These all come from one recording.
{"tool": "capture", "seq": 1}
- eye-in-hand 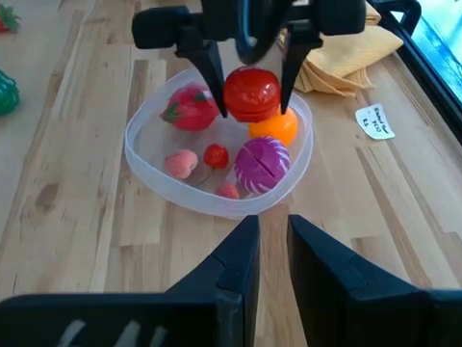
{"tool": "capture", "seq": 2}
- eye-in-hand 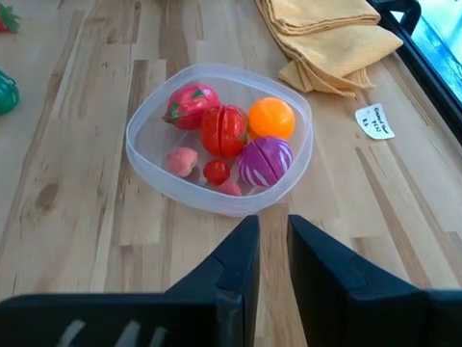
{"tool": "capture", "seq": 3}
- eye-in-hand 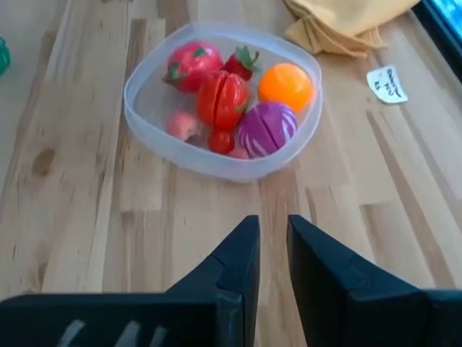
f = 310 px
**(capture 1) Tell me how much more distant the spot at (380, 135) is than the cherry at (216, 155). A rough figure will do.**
The offset in depth of the spot at (380, 135) relative to the cherry at (216, 155) is 6 cm.

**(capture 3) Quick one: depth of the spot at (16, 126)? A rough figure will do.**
From where the picture was taken, the spot at (16, 126) is about 32 cm away.

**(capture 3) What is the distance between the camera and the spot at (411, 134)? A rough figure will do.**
The camera sees the spot at (411, 134) at a depth of 33 cm.

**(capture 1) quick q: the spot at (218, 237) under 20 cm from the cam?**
no

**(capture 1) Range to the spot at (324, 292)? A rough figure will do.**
The image puts the spot at (324, 292) at a depth of 7 cm.

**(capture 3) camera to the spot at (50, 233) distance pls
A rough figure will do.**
The camera is separated from the spot at (50, 233) by 27 cm.

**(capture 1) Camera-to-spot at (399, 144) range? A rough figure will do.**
Looking through the camera, the spot at (399, 144) is about 38 cm away.

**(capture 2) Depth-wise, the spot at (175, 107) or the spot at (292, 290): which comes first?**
Of the spot at (175, 107) and the spot at (292, 290), the lower depth value goes to the spot at (292, 290).

